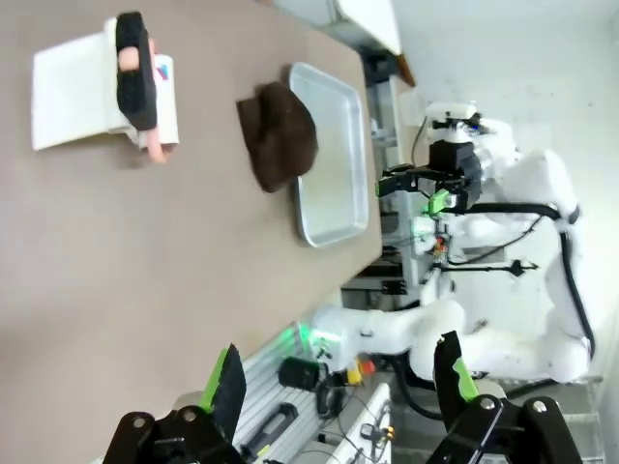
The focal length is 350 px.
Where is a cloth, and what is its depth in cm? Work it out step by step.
Position in the image: (279, 135)
Endpoints: (265, 83), (293, 180)
Apparent span = sqrt((293 - 265)**2 + (180 - 83)**2) = 101 px
Actual span ~ 16.7 cm
Distance = focal length * actual span / apparent span = 350 * 16.7 / 101 = 57.9 cm
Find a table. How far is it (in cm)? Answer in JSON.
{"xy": [87, 251], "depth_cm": 31.2}
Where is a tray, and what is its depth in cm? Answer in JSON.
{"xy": [334, 165], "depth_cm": 76.8}
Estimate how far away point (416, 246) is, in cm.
193.8
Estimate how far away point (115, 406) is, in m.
0.324
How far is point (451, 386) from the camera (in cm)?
10.2
